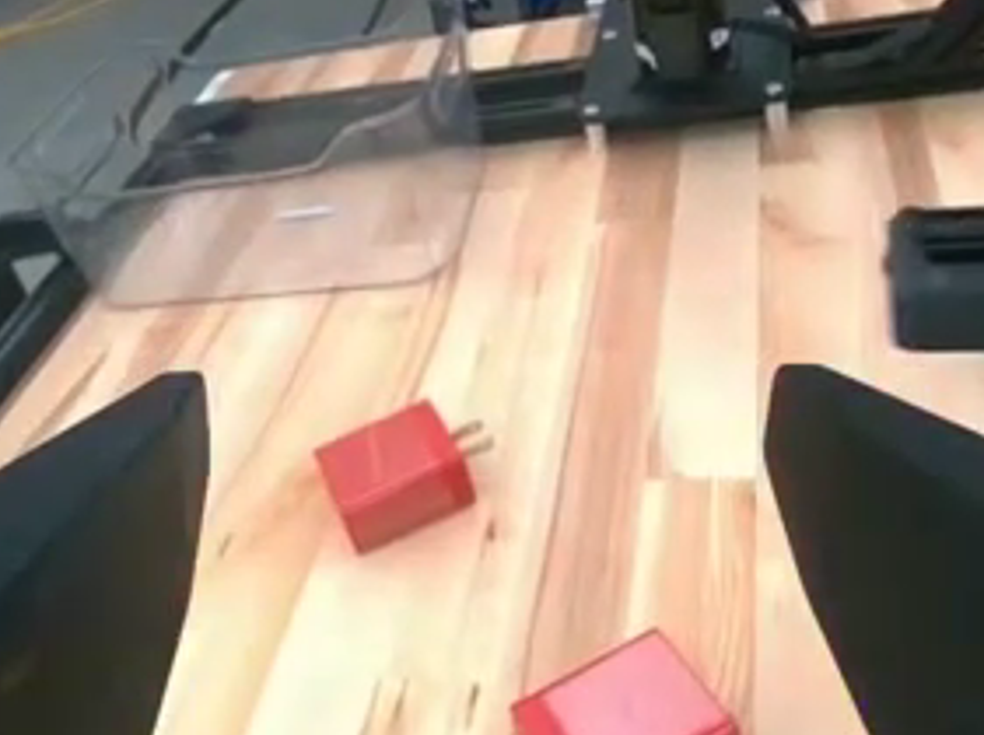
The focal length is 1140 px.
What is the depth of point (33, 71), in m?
4.223
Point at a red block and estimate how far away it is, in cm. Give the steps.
Location: (397, 470)
Edges: (334, 503), (458, 447)
Apparent span = √((458 - 334)² + (503 - 447)²) = 136 px
Actual span ≈ 5.6 cm
Distance from the camera = focal length × actual span / apparent span = 1140 × 5.6 / 136 = 46.9 cm
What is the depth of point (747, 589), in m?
0.406
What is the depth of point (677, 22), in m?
0.670
